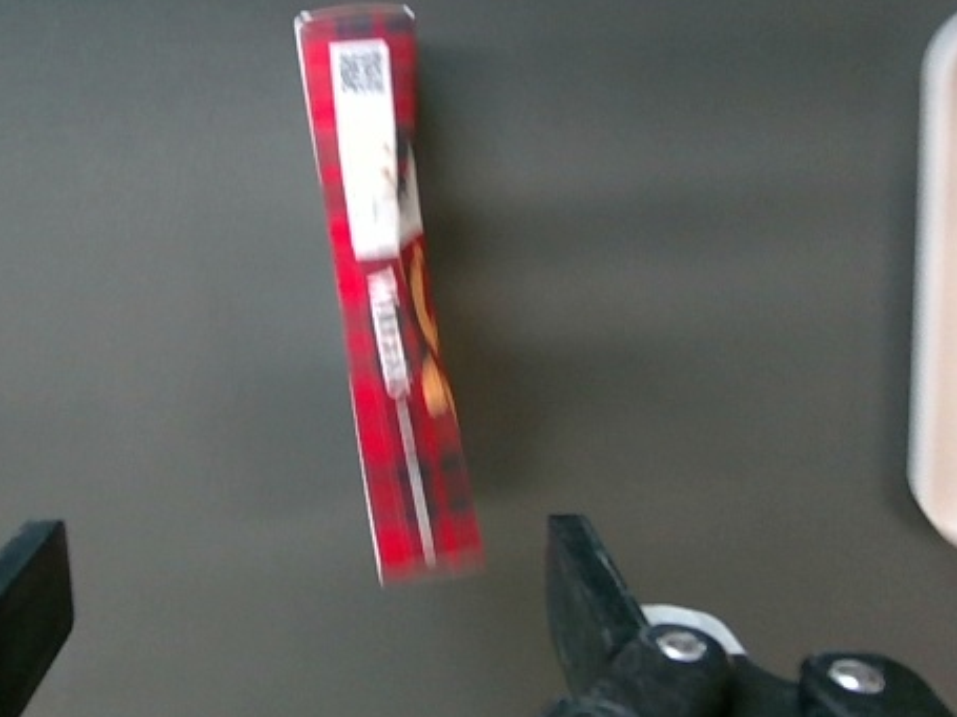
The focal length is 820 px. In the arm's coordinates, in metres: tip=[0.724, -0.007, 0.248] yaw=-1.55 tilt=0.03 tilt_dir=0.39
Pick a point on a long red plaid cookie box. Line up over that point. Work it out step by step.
Long red plaid cookie box: pixel (358, 49)
Where the gripper would land: (340, 301)
Offset right in the image ≈ 0.012 m
Offset up in the image ≈ 0.109 m
Image right, in the arm's axes = (cos(yaw), sin(yaw)) = (cos(-1.55), sin(-1.55)) = (0.021, -1.000)
Image up, in the arm's axes = (-sin(yaw), cos(yaw)) = (1.000, 0.021)
Move = offset right · image right + offset up · image up = 0.012 · (0.021, -1.000) + 0.109 · (1.000, 0.021) = (0.109, -0.010) m
Target = tip + move = (0.724, -0.007) + (0.109, -0.010) = (0.833, -0.017) m
Distance to move = √(0.109² + (-0.010)²) = 0.109 m
Lined up before moving (within 0.02 m)? 0.109 ≥ 0.02, so no
